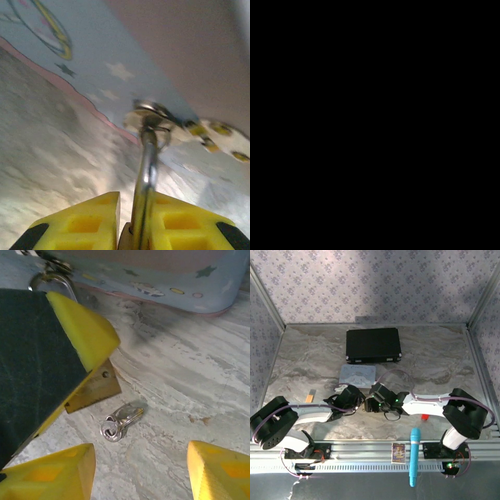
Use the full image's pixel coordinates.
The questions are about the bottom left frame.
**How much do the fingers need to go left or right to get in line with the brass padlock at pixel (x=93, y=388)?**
Left 2.4 centimetres

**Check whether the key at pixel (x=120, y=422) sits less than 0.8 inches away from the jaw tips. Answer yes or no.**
No

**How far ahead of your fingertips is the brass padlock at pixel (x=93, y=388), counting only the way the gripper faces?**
1.9 centimetres

